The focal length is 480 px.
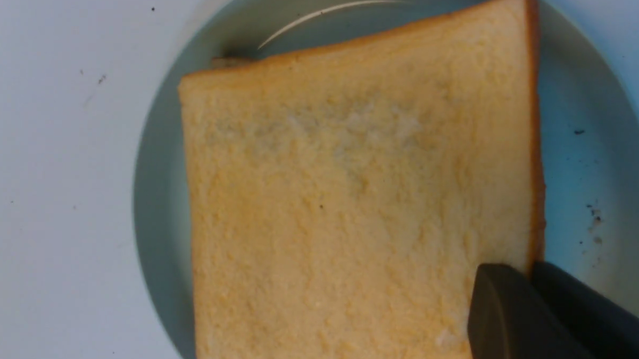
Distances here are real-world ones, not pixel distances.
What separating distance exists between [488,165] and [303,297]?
6.6cm

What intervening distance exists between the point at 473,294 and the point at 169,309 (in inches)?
5.03

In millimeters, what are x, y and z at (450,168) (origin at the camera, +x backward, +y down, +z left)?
(-126, -3, -35)

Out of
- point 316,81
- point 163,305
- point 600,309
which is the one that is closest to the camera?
point 600,309

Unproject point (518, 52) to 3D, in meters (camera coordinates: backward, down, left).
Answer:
(-0.119, -0.032, -0.050)

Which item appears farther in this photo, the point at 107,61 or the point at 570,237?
the point at 107,61

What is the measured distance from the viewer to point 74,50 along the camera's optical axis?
0.21 metres

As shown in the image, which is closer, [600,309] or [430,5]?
[600,309]

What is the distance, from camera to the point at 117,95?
0.21 meters

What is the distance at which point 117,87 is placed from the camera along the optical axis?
20.9cm

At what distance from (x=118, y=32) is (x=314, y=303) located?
0.14m

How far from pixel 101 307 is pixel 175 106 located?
0.10 meters

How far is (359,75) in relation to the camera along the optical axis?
0.13 metres

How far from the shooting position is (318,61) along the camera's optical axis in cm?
13.8

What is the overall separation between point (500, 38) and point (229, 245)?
98mm

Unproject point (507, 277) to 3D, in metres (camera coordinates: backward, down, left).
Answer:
(-0.106, 0.022, -0.042)

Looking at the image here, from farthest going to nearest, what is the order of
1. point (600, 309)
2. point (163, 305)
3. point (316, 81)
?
1. point (163, 305)
2. point (316, 81)
3. point (600, 309)

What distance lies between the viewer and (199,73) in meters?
0.15

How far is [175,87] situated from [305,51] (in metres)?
0.07

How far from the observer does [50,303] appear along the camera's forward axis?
0.23m

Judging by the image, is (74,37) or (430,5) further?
(74,37)

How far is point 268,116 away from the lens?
0.14m

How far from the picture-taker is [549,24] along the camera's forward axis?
0.15 metres
